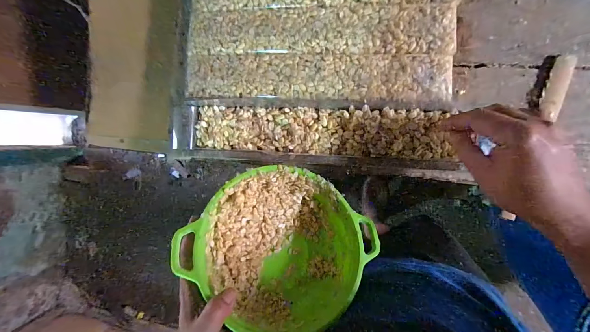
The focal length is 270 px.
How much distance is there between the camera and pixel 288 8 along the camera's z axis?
38.1 centimetres

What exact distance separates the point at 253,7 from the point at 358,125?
0.228m

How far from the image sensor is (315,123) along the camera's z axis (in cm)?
37.5

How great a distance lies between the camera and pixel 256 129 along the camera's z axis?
0.393 meters

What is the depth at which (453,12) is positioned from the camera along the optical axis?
0.342 metres

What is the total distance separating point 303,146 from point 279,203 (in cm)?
9.7

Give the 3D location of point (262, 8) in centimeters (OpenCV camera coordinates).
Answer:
(-4.6, -22.5, 38.9)

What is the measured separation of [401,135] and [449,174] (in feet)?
0.310

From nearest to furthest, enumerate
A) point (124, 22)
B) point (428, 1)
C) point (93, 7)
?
point (428, 1), point (93, 7), point (124, 22)

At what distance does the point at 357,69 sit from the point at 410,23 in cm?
8.5

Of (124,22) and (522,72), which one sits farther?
(124,22)

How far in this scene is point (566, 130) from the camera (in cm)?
35.7

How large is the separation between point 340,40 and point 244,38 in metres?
0.136

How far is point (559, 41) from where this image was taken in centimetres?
35.6

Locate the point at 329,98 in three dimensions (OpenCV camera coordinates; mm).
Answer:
(47, -93, 374)

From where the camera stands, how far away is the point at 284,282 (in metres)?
0.399

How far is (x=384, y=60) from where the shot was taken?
0.361 metres

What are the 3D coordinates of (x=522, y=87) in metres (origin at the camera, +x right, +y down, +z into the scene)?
(0.303, -0.105, 0.363)

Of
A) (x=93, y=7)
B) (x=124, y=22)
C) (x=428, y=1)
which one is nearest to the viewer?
(x=428, y=1)

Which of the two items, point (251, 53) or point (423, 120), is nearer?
point (423, 120)

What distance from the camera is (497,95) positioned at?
36.8cm

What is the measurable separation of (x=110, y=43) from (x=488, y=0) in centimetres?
67.8

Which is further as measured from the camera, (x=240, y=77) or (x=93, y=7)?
(x=93, y=7)
